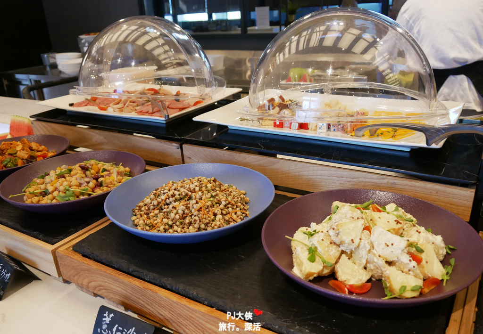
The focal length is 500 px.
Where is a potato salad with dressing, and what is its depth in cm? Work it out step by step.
Location: (370, 250)
Edge pixels: (287, 237), (453, 260)
Span in the image = sqrt((453 - 287)^2 + (260 - 237)^2) = 168 px
Actual span: about 21.6 cm
Depth = focal length * actual span / span in the image = 500 * 21.6 / 168 = 64.3 cm
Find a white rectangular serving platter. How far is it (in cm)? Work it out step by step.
Location: (337, 137)
Edge pixels: (195, 119), (444, 141)
Span in the image = sqrt((444 - 195)^2 + (141 - 119)^2) = 250 px
Actual span: about 48.2 cm
Depth = focal length * actual span / span in the image = 500 * 48.2 / 250 = 96.4 cm
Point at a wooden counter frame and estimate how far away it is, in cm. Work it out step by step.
Location: (337, 177)
Edge pixels: (182, 149), (471, 201)
Span in the image = sqrt((471 - 182)^2 + (201 - 149)^2) = 294 px
Actual span: about 50.0 cm
Depth = focal length * actual span / span in the image = 500 * 50.0 / 294 = 85.0 cm
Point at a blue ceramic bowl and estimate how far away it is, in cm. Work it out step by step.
Location: (179, 172)
Edge pixels: (104, 207), (273, 188)
Span in the image = sqrt((273 - 104)^2 + (207 - 188)^2) = 170 px
Actual span: about 28.5 cm
Depth = focal length * actual span / span in the image = 500 * 28.5 / 170 = 83.8 cm
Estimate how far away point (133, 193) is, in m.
0.83
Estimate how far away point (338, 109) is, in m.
0.95
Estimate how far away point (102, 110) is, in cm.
115.4
